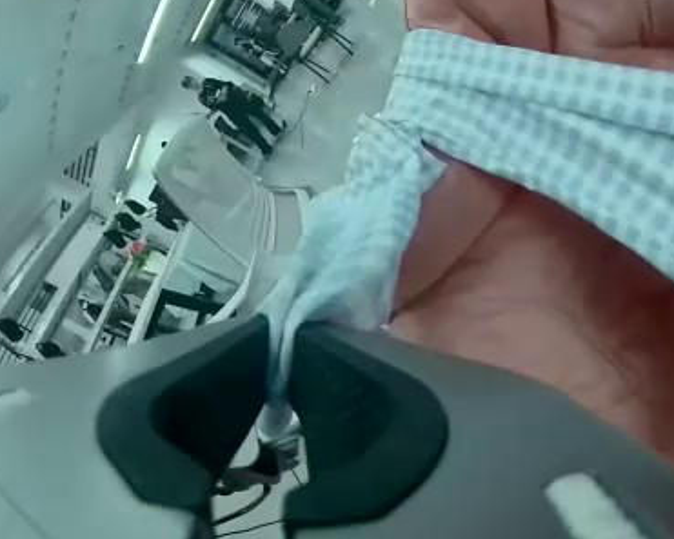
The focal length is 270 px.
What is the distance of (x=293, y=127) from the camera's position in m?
2.984

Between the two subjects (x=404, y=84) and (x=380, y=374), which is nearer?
(x=380, y=374)

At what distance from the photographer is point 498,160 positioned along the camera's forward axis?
275 mm

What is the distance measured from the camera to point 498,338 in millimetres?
354

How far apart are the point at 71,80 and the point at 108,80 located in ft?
3.170

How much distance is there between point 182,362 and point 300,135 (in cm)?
300.2

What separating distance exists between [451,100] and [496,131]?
67 mm

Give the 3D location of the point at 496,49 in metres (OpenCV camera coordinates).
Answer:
(0.188, -0.218, 0.220)

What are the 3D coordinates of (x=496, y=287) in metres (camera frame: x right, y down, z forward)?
(0.213, 0.033, 0.365)

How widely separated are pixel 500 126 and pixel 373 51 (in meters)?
2.414

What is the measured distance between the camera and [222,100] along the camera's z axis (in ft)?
9.512

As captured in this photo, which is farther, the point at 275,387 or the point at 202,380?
the point at 275,387

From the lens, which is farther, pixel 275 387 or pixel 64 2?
pixel 64 2

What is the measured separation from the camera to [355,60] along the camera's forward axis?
2.186 meters

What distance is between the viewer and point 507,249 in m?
0.355

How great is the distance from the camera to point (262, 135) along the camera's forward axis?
3290mm

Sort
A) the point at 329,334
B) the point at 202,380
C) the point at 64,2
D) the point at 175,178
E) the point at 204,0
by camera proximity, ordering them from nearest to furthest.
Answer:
the point at 202,380 → the point at 329,334 → the point at 175,178 → the point at 64,2 → the point at 204,0

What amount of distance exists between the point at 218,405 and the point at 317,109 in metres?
3.001

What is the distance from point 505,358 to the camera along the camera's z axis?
34.1 cm

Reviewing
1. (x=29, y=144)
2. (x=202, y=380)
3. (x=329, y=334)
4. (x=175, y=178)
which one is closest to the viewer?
(x=202, y=380)

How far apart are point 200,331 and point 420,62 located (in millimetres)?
379

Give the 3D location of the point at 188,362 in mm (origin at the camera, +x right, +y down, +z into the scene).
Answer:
(-41, 29, 74)

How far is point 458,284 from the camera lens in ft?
1.294
